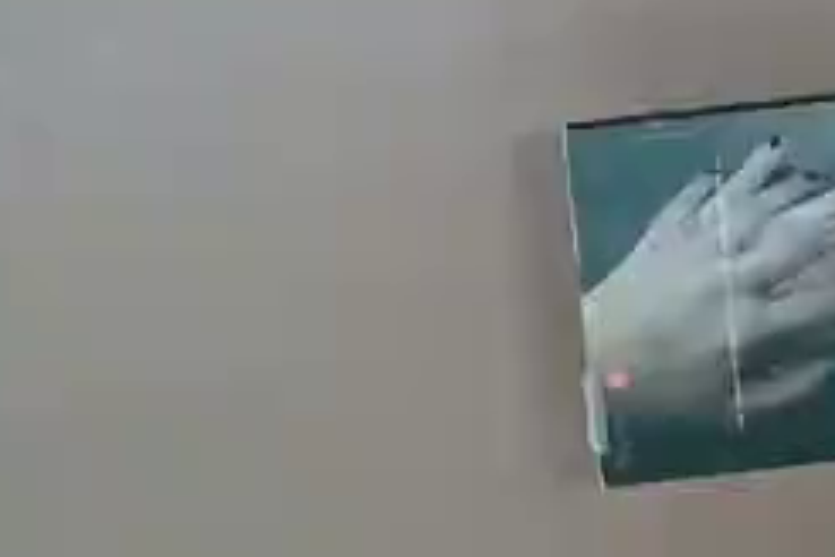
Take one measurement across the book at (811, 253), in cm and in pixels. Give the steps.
Physical size ≈ 16.5 cm
Endpoints: (796, 99), (832, 460)
Size in pixels = √((832 − 796)² + (460 − 99)²) = 363 px
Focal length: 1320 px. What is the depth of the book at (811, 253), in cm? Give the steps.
Depth = focal length × physical size ÷ size in pixels = 1320 × 16.5 ÷ 363 = 60.0 cm
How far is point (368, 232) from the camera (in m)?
0.616
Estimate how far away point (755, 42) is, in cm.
59.9
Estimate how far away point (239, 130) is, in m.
0.610
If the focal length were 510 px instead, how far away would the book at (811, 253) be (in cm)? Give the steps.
Depth = focal length × physical size ÷ size in pixels = 510 × 16.5 ÷ 363 = 23.2 cm
